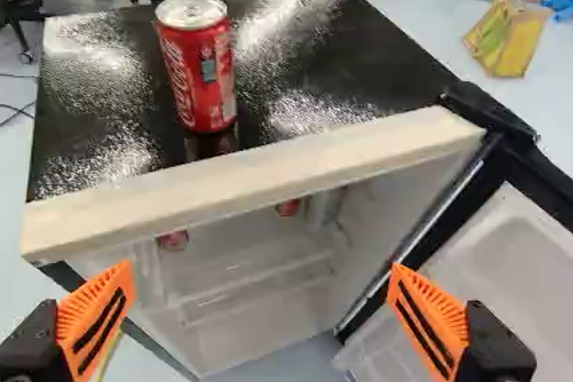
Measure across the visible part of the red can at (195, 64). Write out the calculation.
True span ≈ 5.6 cm
Endpoints: (167, 68), (232, 59)
Span in pixels = √((232 - 167)² + (68 - 59)²) = 66 px
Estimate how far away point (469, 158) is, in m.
0.355
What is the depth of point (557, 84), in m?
1.747
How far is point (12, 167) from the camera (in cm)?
129.6
